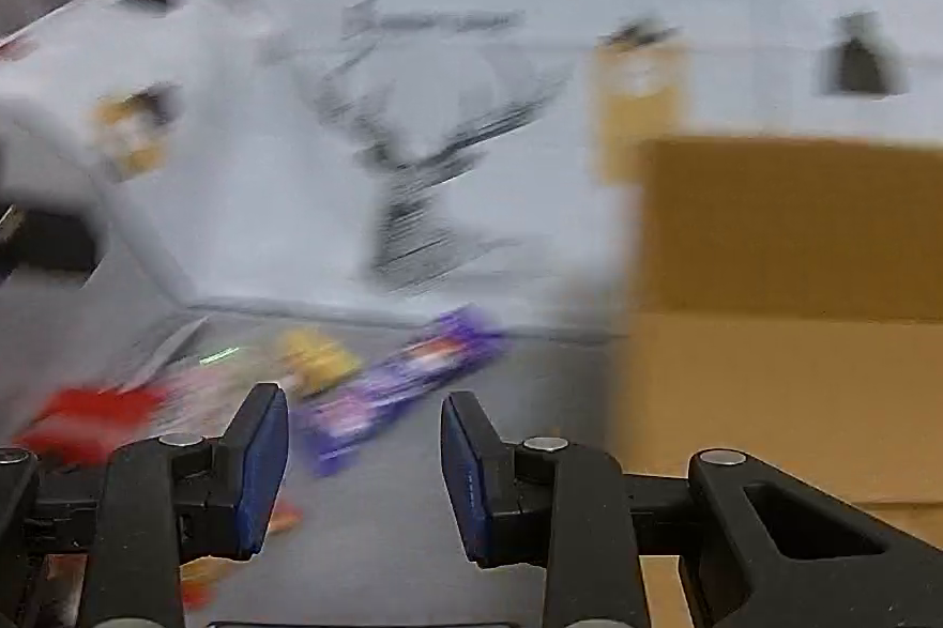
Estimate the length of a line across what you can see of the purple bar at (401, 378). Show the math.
Real size ≈ 12.0 cm
Edge pixels: (303, 448), (484, 321)
Apparent size = √((484 - 303)² + (448 - 321)²) = 221 px
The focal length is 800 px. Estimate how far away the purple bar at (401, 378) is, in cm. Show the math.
Distance from the camera = focal length × real size / apparent size = 800 × 12.0 / 221 = 43.4 cm
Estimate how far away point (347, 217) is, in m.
0.572
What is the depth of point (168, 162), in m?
0.518
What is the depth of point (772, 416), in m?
0.332
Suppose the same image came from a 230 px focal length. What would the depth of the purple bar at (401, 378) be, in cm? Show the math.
Distance from the camera = focal length × real size / apparent size = 230 × 12.0 / 221 = 12.5 cm
